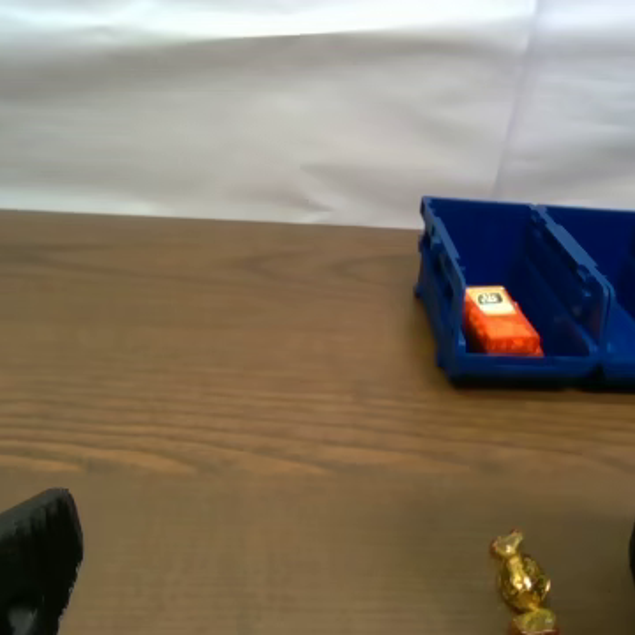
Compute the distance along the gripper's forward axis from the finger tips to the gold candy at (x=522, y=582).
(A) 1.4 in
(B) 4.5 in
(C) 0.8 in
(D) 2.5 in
(B)
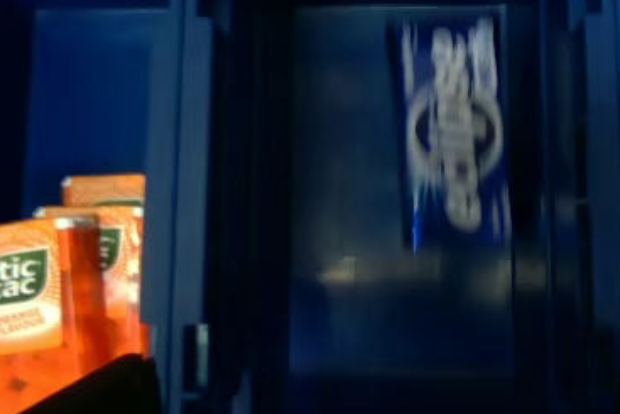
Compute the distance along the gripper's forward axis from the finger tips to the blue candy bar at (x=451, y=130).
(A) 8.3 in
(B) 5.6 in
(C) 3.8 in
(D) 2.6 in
(C)
